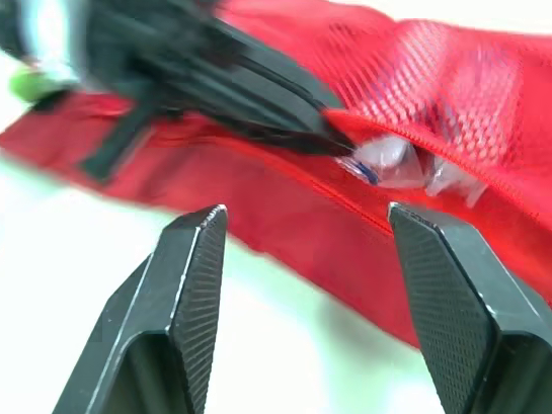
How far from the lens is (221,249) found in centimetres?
9.6

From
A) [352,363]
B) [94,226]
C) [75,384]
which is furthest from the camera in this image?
[94,226]

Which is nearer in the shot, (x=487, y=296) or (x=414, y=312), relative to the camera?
(x=487, y=296)

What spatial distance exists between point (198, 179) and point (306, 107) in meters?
0.064

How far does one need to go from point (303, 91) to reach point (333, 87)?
23mm

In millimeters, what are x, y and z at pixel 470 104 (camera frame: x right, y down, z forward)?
(77, -41, 156)

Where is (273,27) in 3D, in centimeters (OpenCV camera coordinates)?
(-0.1, -9.7, 21.0)

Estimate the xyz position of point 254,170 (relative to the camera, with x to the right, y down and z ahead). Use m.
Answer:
(-0.010, -0.017, 0.182)

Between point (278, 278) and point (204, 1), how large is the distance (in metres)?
0.115

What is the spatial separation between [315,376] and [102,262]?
0.110 m

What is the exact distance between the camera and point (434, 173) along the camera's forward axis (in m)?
0.154

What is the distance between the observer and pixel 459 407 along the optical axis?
2.72 inches

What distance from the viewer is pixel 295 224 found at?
171 mm

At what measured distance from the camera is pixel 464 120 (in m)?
0.152

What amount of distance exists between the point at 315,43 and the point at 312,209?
0.087m

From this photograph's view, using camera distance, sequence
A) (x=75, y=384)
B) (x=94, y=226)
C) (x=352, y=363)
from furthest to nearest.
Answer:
(x=94, y=226) → (x=352, y=363) → (x=75, y=384)

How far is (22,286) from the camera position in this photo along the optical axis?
0.184 metres

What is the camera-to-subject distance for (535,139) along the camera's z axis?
15.1 centimetres

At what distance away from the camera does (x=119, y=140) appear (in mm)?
163

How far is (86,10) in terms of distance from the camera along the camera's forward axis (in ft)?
0.459

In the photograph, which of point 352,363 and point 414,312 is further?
point 352,363

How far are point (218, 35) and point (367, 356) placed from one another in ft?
0.442
